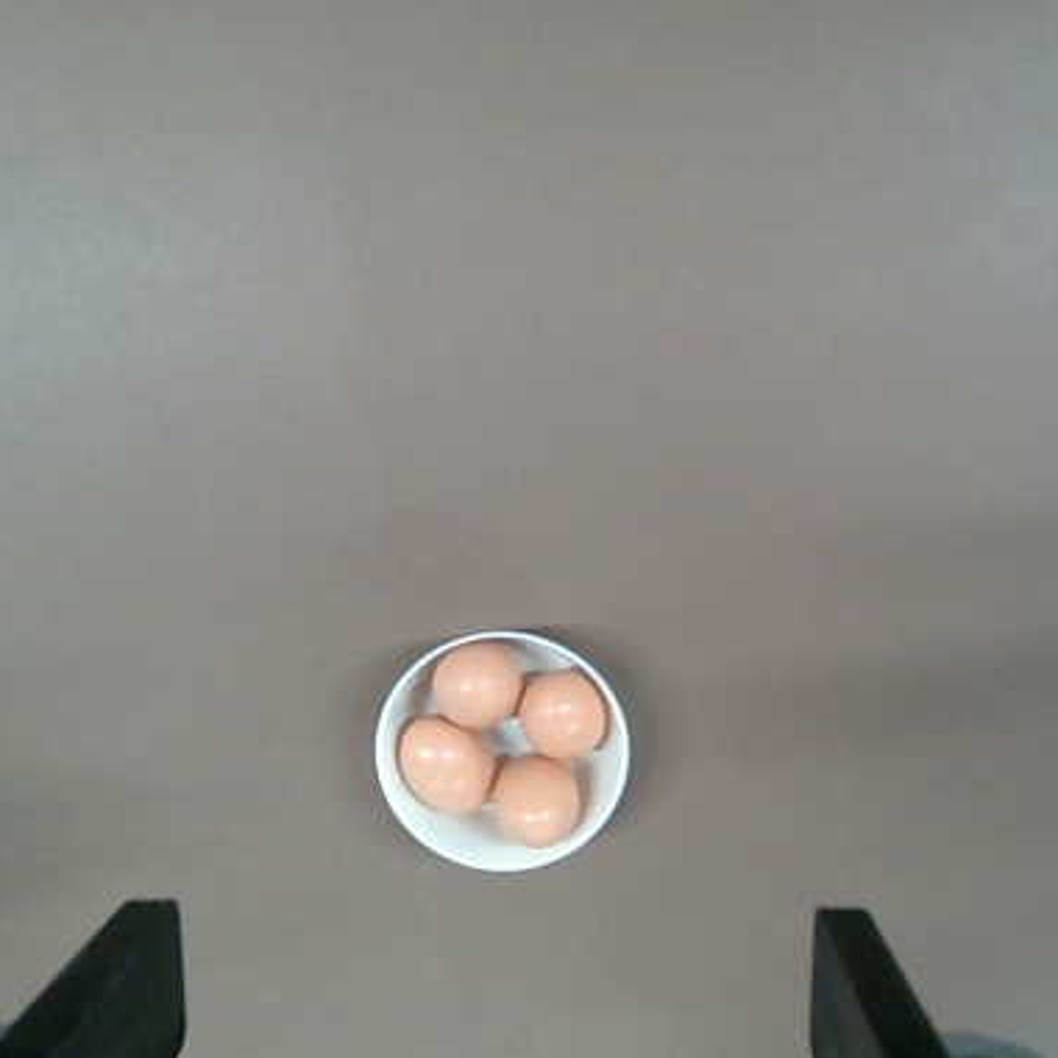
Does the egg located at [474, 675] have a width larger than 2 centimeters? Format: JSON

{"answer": true}

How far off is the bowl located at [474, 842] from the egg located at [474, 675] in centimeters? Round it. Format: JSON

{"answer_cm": 9}

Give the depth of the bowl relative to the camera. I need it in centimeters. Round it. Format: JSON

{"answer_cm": 52}

